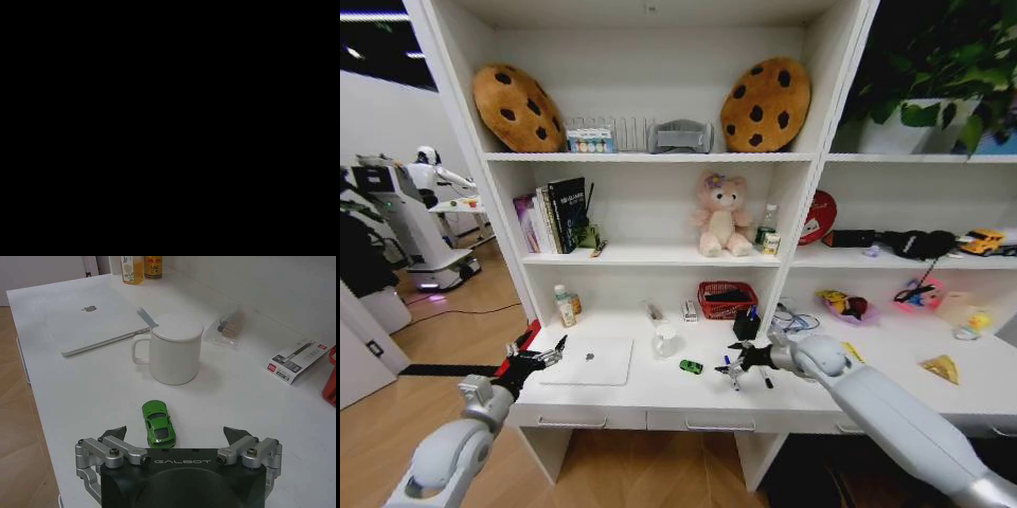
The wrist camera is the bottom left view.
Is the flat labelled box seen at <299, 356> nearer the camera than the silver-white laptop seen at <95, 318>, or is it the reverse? flat labelled box
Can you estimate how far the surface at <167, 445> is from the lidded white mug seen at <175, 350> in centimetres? 14.0
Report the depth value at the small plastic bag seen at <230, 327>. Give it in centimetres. 48.3
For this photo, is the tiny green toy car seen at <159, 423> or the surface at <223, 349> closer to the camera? tiny green toy car seen at <159, 423>
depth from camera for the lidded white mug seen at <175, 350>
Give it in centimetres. 31.5
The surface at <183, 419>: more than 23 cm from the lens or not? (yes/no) Yes.
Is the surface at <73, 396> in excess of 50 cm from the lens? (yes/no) No.
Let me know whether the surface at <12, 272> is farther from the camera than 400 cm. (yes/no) No.
